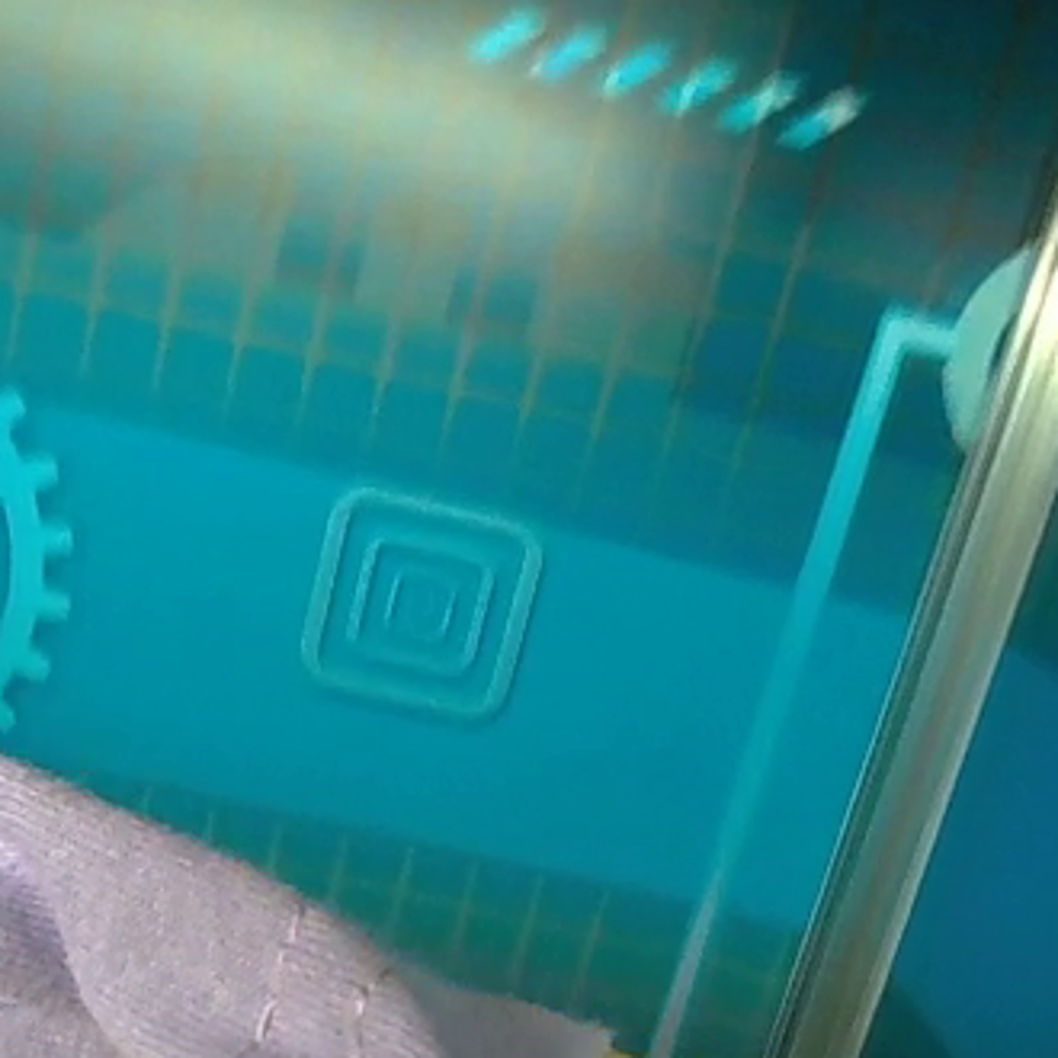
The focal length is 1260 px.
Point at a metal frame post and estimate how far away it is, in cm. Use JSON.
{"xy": [985, 633], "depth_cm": 63.7}
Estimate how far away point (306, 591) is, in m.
0.67
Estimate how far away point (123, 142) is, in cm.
61.0
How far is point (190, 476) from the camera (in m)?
0.65
